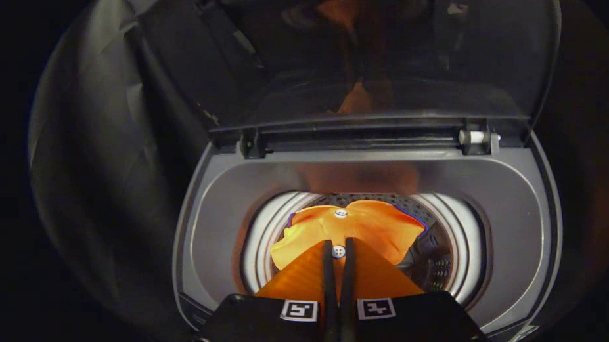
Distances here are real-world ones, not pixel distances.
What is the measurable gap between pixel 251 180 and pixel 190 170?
1.892ft

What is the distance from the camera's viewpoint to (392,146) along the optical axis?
183 millimetres

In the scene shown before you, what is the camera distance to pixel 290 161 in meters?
0.215

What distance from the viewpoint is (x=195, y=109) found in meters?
0.614

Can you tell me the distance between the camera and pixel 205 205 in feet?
0.694

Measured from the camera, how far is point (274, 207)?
0.286 meters

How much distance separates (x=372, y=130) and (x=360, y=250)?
123 millimetres

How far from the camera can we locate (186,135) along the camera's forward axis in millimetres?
642

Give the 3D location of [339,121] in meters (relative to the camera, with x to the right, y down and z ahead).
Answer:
(0.032, -0.051, 0.185)

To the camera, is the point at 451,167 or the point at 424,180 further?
the point at 424,180

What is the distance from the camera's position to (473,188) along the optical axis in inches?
6.83

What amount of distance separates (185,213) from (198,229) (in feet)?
0.124

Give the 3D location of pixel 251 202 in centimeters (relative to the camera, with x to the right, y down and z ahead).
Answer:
(-6.9, 4.8, 26.8)

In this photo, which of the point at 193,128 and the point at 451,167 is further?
the point at 193,128

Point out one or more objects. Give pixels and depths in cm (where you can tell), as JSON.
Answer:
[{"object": "orange garment", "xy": [366, 229]}, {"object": "dark transparent lid", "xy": [372, 32]}, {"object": "drum", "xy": [461, 255], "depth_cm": 16.4}, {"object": "white button", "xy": [338, 251]}, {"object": "washing machine", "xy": [366, 175], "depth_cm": 20.9}]

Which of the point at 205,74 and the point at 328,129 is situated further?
the point at 205,74

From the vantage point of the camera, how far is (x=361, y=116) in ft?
0.577

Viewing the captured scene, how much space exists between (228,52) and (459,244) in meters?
0.670
